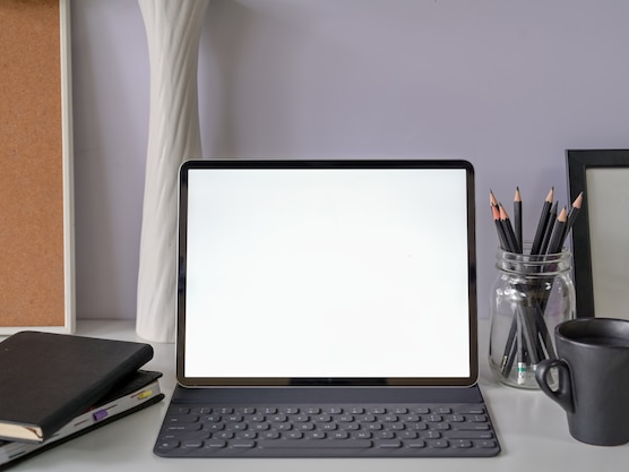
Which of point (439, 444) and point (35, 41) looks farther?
point (35, 41)

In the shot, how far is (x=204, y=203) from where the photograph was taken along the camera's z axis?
2.52 feet

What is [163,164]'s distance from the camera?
33.4 inches

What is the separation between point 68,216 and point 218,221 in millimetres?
240

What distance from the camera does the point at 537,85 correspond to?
897 millimetres

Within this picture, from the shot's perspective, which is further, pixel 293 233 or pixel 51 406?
pixel 293 233

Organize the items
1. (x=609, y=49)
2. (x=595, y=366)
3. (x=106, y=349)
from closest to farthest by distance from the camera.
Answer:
(x=595, y=366), (x=106, y=349), (x=609, y=49)

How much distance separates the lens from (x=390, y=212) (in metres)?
0.76

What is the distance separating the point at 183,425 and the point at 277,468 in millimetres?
109

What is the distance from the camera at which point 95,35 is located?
907mm

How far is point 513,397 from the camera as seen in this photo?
742mm

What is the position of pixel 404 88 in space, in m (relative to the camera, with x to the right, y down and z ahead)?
(0.11, -0.17, 0.90)

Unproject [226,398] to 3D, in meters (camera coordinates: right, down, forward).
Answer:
(-0.08, 0.15, 0.72)

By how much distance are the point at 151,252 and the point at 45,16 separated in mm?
304

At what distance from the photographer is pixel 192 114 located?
0.85 metres

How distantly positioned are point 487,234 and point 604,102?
21 centimetres

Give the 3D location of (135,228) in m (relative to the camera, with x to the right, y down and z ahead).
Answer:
(-0.22, -0.01, 0.95)

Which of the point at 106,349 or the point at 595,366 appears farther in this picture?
the point at 106,349

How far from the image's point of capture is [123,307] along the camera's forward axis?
962 mm

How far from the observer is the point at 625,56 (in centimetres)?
89

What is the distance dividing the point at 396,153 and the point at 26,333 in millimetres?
461

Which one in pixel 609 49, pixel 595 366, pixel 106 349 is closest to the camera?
pixel 595 366

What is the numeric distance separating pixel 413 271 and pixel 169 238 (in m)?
0.28
